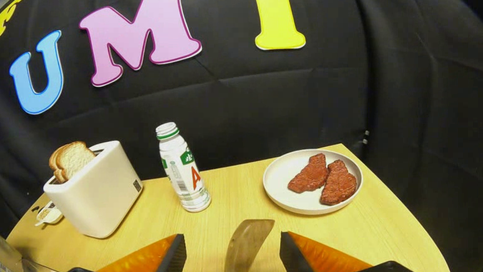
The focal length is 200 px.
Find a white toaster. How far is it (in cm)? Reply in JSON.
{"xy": [97, 192], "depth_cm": 33.7}
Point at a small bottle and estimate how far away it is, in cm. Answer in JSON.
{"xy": [182, 171], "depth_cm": 34.5}
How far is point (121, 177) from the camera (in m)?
0.425
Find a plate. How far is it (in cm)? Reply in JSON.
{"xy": [279, 192], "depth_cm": 37.5}
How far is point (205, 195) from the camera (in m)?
0.395
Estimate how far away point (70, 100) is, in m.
0.496
